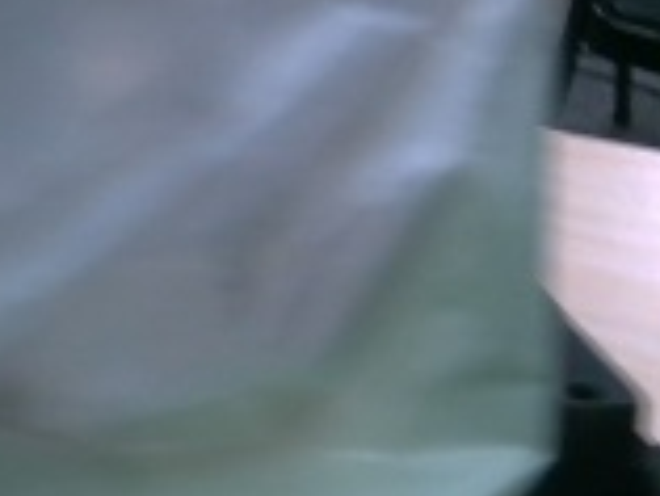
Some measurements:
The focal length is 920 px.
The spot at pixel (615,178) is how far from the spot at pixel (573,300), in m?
I get 0.064 metres.

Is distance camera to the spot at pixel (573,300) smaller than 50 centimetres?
yes

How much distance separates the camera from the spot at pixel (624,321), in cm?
Its depth is about 30.9 centimetres.

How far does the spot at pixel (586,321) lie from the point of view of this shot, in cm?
About 30.9 centimetres.

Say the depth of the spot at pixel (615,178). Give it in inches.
Depth: 14.0 inches.

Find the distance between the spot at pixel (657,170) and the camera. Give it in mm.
I'd say 360 millimetres.

